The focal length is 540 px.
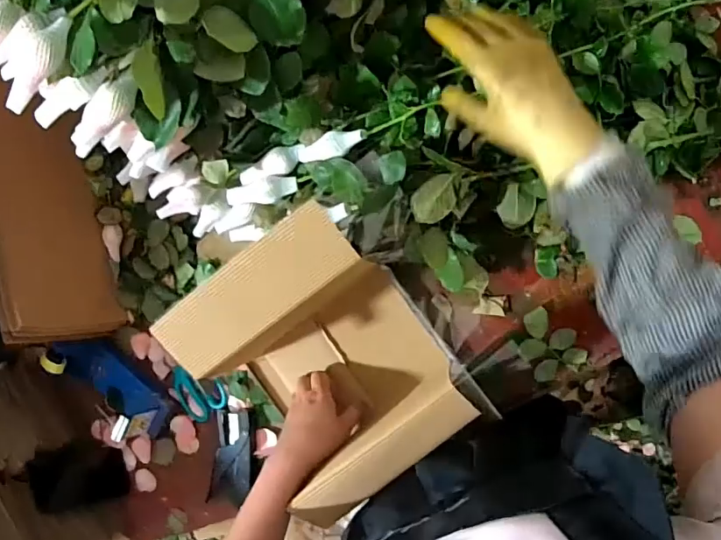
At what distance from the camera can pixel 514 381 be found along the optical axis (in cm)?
64.8

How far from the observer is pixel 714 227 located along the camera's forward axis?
0.618 metres

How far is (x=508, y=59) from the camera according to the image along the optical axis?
41.0 centimetres

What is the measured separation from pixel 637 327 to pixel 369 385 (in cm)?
35.2

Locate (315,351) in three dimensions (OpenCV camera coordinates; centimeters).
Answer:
(-5.8, 10.3, 67.7)

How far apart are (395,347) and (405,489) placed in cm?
19.3

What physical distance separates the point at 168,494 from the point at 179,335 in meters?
0.357

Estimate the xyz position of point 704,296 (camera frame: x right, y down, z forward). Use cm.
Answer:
(26.2, 2.2, 35.2)

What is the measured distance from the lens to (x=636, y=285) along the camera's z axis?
383 mm

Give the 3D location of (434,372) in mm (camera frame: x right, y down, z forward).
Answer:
(88, 124, 637)

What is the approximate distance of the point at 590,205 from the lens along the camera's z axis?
0.376 metres

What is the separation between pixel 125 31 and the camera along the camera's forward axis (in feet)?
1.283

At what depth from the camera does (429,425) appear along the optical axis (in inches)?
19.80

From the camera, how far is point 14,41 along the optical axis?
1.137 feet

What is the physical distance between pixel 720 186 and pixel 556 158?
0.392m

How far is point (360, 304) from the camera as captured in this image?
2.179 ft
